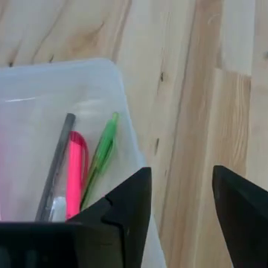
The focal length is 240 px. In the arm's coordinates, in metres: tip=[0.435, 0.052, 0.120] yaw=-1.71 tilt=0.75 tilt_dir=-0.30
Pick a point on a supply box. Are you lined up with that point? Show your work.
Supply box: at (11, 97)
Spot straight below the gripper: (153, 207)
Gap right in the picture: about -0.136 m
Gap up in the picture: about 0.094 m
Picture right, in the arm's axes = (cos(yaw), sin(yaw)) = (cos(-1.71), sin(-1.71)) = (-0.139, -0.990)
Picture up, in the arm's axes = (-sin(yaw), cos(yaw)) = (0.990, -0.139)
Move = gap right * picture right + gap up * picture up = -0.136 * (-0.139, -0.990) + 0.094 * (0.990, -0.139) = (0.112, 0.122) m
New position = tip + move = (0.435, 0.052) + (0.112, 0.122) = (0.547, 0.174) m
Length of the move = sqrt(0.112^2 + 0.122^2) = 0.166 m
Lined up (within 0.02 m)? 0.166 >= 0.02, so no
